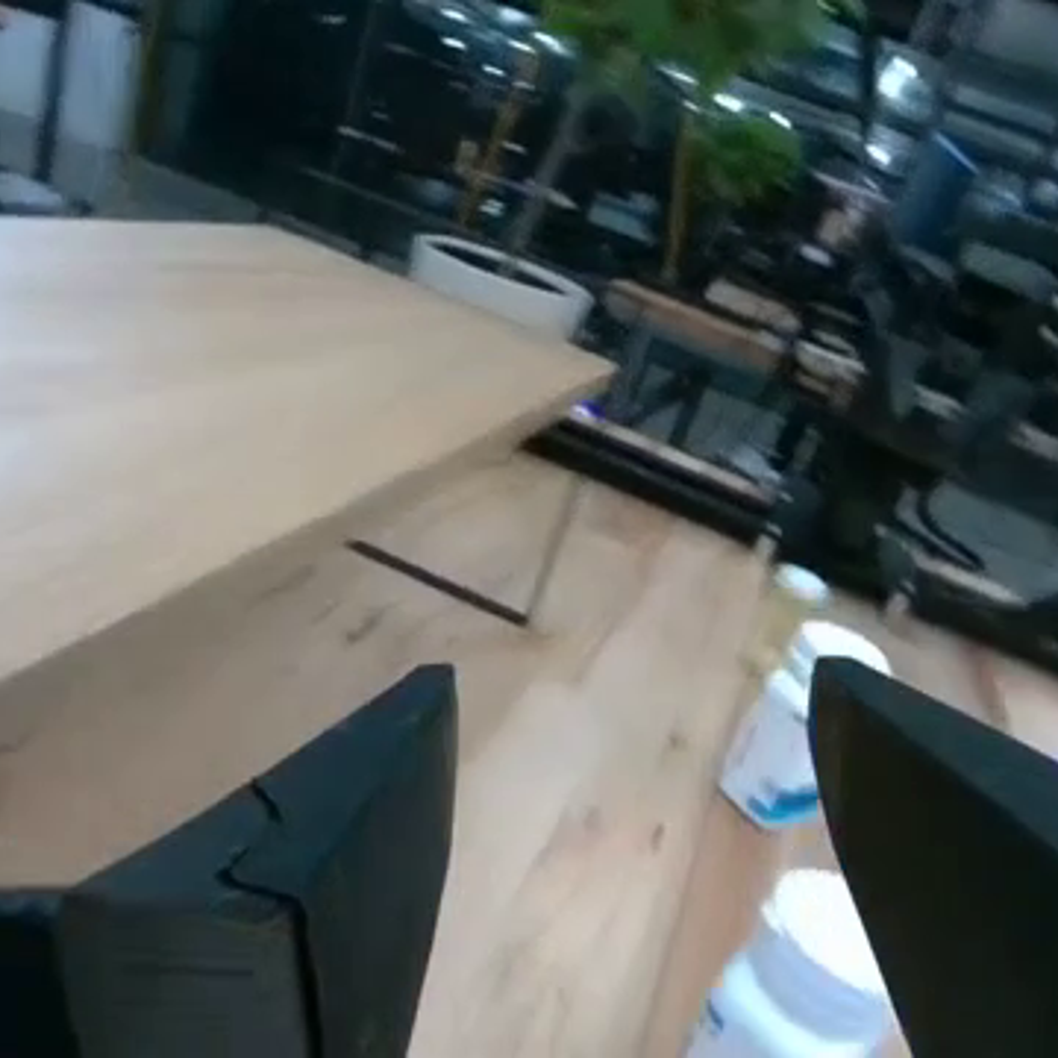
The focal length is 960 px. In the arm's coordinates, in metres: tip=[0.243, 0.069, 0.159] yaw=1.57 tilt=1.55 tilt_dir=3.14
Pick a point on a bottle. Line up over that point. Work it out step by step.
Bottle: at (800, 1003)
Spot straight below the gripper: (548, 906)
Gap right in the image: about 0.088 m
Gap up in the image: about 0.076 m, ignoring height (the point only appears below the landing spot because of the viewpoint)
Image right, in the arm's axes = (cos(yaw), sin(yaw)) = (cos(1.57), sin(1.57)) = (0.001, 1.000)
Image up, in the arm's axes = (-sin(yaw), cos(yaw)) = (-1.000, 0.001)
Move = gap right * image right + gap up * image up = 0.088 * (0.001, 1.000) + 0.076 * (-1.000, 0.001) = (-0.076, 0.088) m
New position = tip + move = (0.243, 0.069) + (-0.076, 0.088) = (0.167, 0.157) m
Length of the move = sqrt((-0.076)^2 + 0.088^2) = 0.116 m
Already lined up (within 0.02 m)? 0.116 >= 0.02, so no
